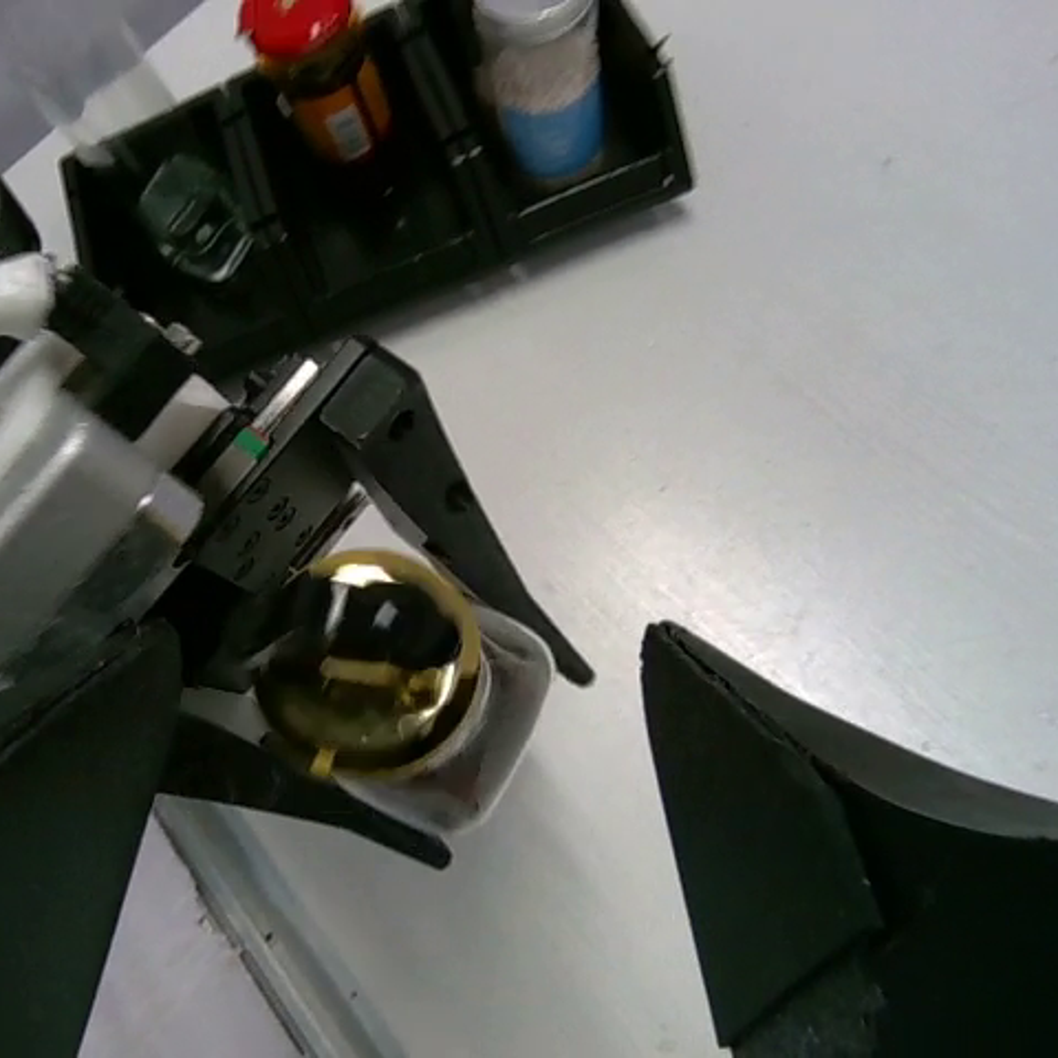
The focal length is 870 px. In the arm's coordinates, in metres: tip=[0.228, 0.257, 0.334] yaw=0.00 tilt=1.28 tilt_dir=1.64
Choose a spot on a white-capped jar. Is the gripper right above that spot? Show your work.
White-capped jar: pixel (541, 78)
Spot straight below the gripper: (449, 678)
Offset right in the image ≈ 0.013 m
Offset up in the image ≈ 0.347 m
Image right, in the arm's axes = (cos(yaw), sin(yaw)) = (cos(0.00), sin(0.00)) = (1.000, 0.000)
Image up, in the arm's axes = (-sin(yaw), cos(yaw)) = (0.000, 1.000)
Move = offset right · image right + offset up · image up = 0.013 · (1.000, 0.000) + 0.347 · (0.000, 1.000) = (0.013, 0.347) m
New position = tip + move = (0.228, 0.257) + (0.013, 0.347) = (0.241, 0.604) m
Distance to move = √(0.013² + 0.347²) = 0.347 m
Lined up (within 0.02 m)? 0.347 ≥ 0.02, so no
